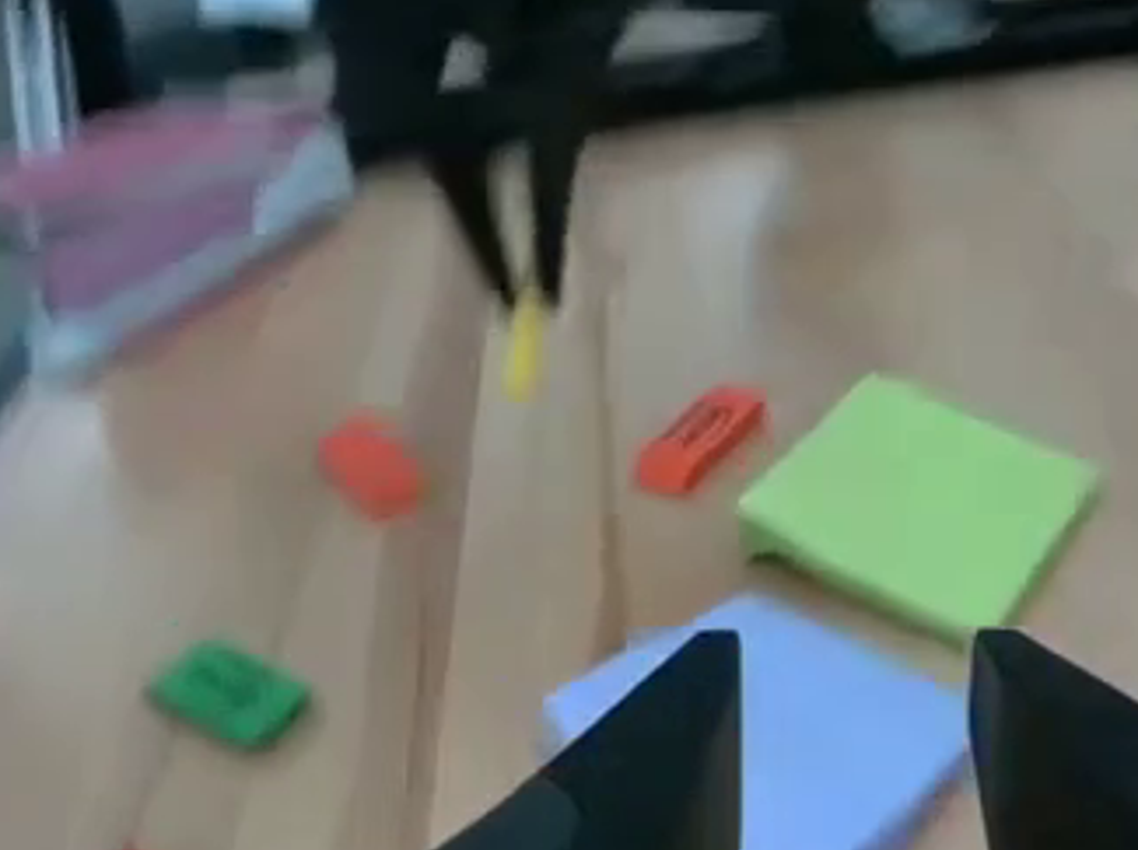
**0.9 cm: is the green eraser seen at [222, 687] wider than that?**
yes

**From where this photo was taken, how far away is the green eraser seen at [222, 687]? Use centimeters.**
Maybe 28.7 cm.

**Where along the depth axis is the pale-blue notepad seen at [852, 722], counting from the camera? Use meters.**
About 0.255 m from the camera.

